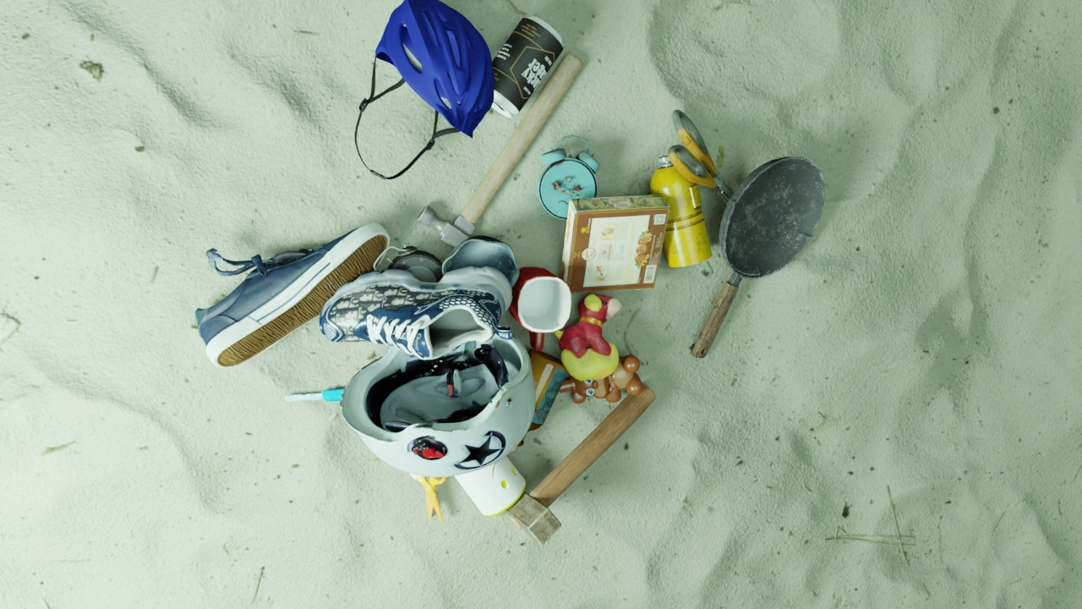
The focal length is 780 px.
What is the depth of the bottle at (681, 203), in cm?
118.1
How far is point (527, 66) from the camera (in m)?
1.055
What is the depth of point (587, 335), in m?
1.141
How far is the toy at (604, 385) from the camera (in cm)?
121.0
